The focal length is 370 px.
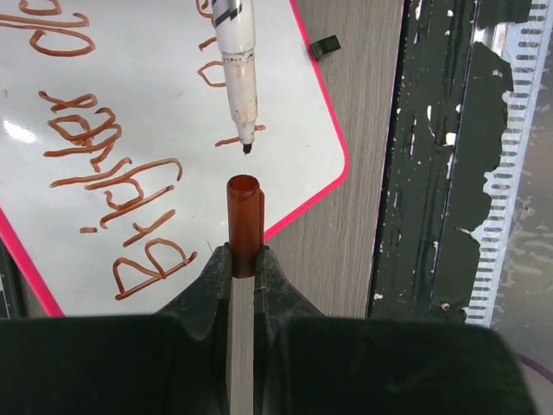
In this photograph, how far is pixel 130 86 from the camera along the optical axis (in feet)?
0.711

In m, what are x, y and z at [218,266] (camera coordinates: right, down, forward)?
(-0.018, 0.019, 0.116)

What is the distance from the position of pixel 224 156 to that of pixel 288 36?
0.131 meters

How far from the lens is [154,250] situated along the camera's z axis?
21.8 centimetres

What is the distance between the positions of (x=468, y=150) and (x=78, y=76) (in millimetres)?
351

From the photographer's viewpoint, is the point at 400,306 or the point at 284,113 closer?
the point at 284,113

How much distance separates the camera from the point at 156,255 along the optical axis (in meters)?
0.219

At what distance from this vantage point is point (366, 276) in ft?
1.355

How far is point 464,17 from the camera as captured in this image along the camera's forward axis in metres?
0.356

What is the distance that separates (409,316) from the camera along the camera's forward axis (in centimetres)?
42.2

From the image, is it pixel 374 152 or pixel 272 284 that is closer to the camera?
pixel 272 284

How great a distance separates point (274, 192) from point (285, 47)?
0.125 m

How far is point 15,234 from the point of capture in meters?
0.169

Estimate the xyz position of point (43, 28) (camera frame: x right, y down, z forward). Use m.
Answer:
(-0.122, -0.094, 0.186)

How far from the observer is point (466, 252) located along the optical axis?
404 millimetres

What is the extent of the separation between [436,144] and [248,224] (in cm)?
31.3

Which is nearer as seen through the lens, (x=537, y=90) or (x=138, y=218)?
(x=138, y=218)

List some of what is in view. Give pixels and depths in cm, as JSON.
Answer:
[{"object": "reddish-brown marker cap", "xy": [244, 225], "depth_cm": 12.6}]
